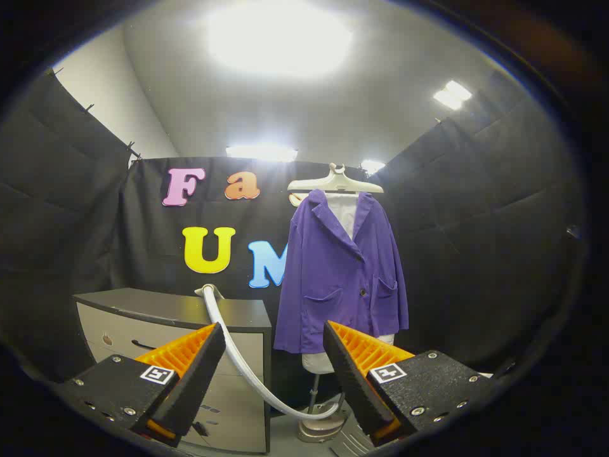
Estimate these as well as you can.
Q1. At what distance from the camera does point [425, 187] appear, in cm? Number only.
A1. 100.3

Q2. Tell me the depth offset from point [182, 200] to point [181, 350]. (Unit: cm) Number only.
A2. -100.3

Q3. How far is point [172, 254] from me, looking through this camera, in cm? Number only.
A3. 97.3

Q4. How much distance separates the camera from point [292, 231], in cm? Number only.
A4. 67.3

